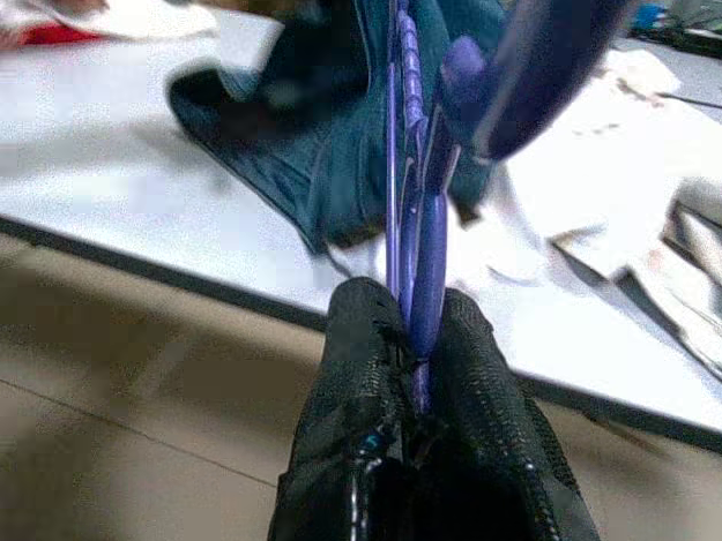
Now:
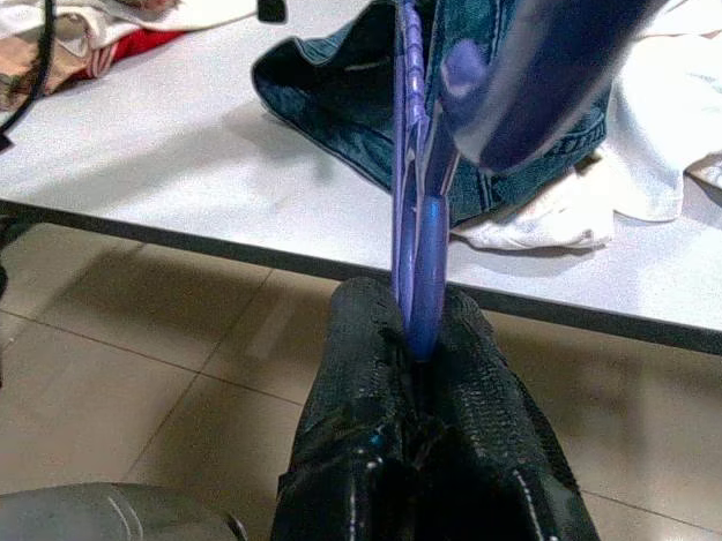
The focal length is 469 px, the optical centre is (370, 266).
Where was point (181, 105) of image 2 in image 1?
[84, 104]
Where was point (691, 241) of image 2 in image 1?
[551, 302]
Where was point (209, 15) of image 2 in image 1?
[135, 28]
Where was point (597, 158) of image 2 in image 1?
[479, 216]
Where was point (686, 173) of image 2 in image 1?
[552, 243]
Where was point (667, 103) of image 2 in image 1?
[542, 179]
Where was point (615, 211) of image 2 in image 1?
[488, 267]
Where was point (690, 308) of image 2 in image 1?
[541, 361]
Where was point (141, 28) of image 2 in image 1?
[56, 20]
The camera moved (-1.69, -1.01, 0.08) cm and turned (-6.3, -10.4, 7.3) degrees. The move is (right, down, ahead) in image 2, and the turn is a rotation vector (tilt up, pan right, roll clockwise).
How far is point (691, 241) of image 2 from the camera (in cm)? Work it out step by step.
Match in image 1: (551, 302)
Lens distortion: small
Corrected for the turn = (551, 302) rotated by (6.3, 10.4, -7.3) degrees = (657, 220)
Parallax in x = 657 - 691 = -34 px
Pixels from centre = 657 - 370 = 287 px
Depth = (focal length * move right - pixels from centre * move ahead) / parallax = (469 * (-1.69) - 287 * 0.08) / (-34) = (-792.61 - 22.96) / (-34) = -815.57 / (-34) = 24.0 cm
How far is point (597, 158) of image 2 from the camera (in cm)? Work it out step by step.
Match in image 1: (479, 216)
Lens distortion: small
Corrected for the turn = (479, 216) rotated by (6.3, 10.4, -7.3) degrees = (565, 138)
Parallax in x = 565 - 597 = -32 px
Pixels from centre = 565 - 370 = 195 px
Depth = (focal length * move right - pixels from centre * move ahead) / parallax = (469 * (-1.69) - 195 * 0.08) / (-32) = (-792.61 - 15.6) / (-32) = -808.21 / (-32) = 25.3 cm
